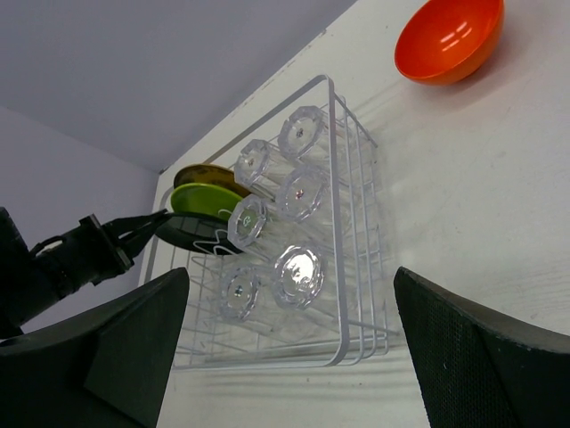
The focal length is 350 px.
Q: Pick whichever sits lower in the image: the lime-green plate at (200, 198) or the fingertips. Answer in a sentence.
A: The fingertips are lower in the image.
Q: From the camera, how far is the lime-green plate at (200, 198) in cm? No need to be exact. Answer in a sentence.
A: The depth is 49 centimetres.
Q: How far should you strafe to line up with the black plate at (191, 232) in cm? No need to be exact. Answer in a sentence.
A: It's 15 centimetres to the left.
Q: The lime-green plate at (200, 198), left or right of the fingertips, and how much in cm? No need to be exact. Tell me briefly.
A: Around 13 centimetres to the left.
